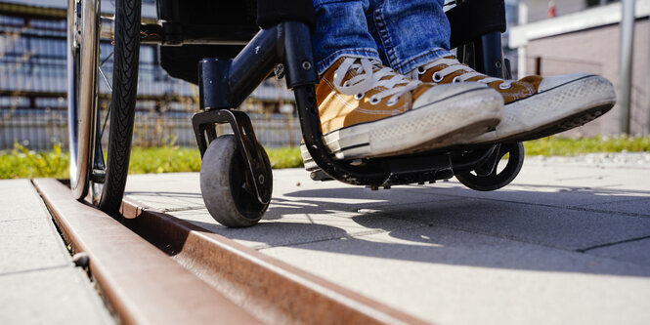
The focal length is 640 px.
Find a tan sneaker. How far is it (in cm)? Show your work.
Location: (531, 101)
Endpoints: (411, 75), (607, 110)
Span in the image = √((607 - 411)² + (110 - 75)²) = 199 px
True span ≈ 25.6 cm
Distance from the camera = focal length × true span / span in the image = 640 × 25.6 / 199 = 82.3 cm
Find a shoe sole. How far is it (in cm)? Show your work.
Location: (417, 127)
Endpoints: (304, 156), (501, 105)
Span in the image = √((501 - 304)² + (156 - 105)²) = 203 px
True span ≈ 24.4 cm
Distance from the camera = focal length × true span / span in the image = 640 × 24.4 / 203 = 76.9 cm
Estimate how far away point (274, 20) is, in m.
0.850
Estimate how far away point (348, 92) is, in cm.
86.1
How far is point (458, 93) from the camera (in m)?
0.756
